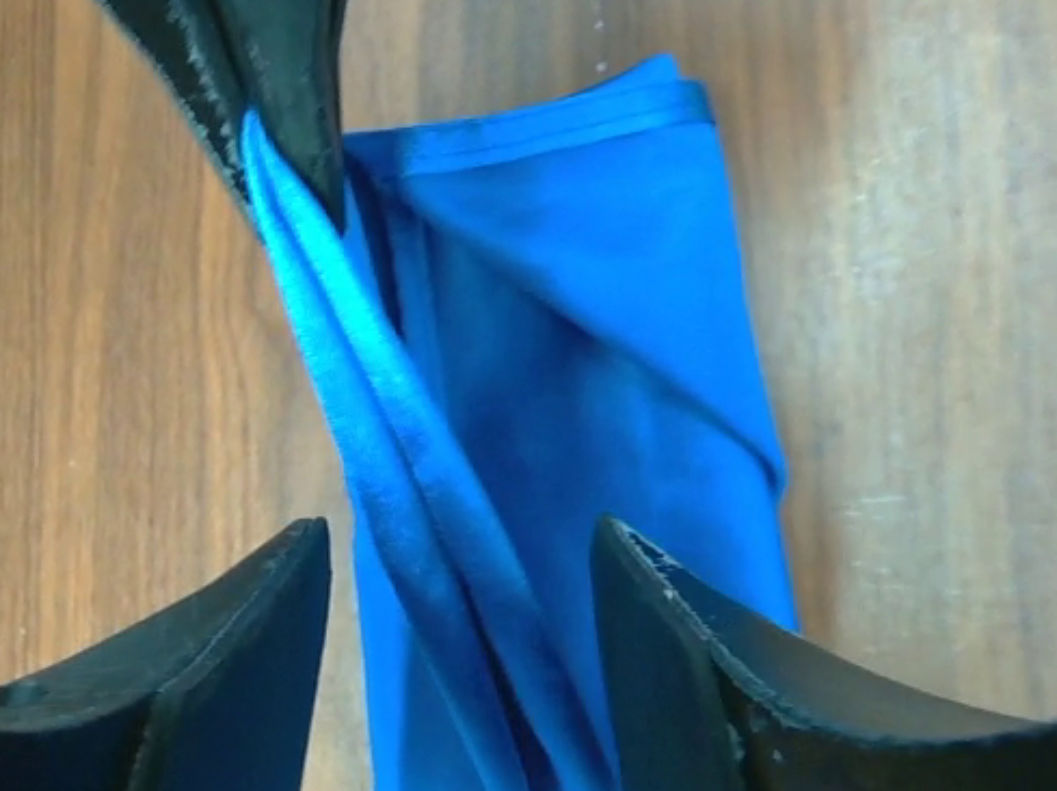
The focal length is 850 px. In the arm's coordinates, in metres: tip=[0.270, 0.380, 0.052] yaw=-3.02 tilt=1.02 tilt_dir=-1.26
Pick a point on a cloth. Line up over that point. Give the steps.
Cloth: at (522, 325)
Spot straight below the gripper: (456, 537)
Offset right in the picture ≈ 0.006 m
Offset up in the picture ≈ 0.044 m
Picture right, in the arm's axes = (cos(yaw), sin(yaw)) = (cos(-3.02), sin(-3.02)) = (-0.993, -0.121)
Picture up, in the arm's axes = (-sin(yaw), cos(yaw)) = (0.121, -0.993)
Move = offset right × picture right + offset up × picture up = 0.006 × (-0.993, -0.121) + 0.044 × (0.121, -0.993) = (-0.001, -0.044) m
Goal = tip + move = (0.270, 0.380) + (-0.001, -0.044) = (0.269, 0.336) m
Length of the move = √((-0.001)² + (-0.044)²) = 0.044 m
Lined up before the move (within 0.02 m)? 0.044 ≥ 0.02, so no
